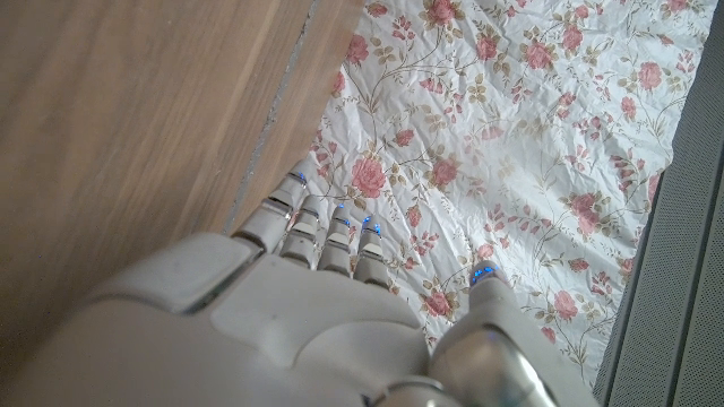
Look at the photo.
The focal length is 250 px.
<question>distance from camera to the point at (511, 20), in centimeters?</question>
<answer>57.4</answer>
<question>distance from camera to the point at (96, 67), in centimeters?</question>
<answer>10.2</answer>
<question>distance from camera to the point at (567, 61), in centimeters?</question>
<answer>58.8</answer>
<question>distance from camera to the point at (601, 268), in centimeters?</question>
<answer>61.5</answer>
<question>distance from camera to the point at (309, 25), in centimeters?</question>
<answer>30.4</answer>
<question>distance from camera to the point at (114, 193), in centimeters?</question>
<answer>13.0</answer>
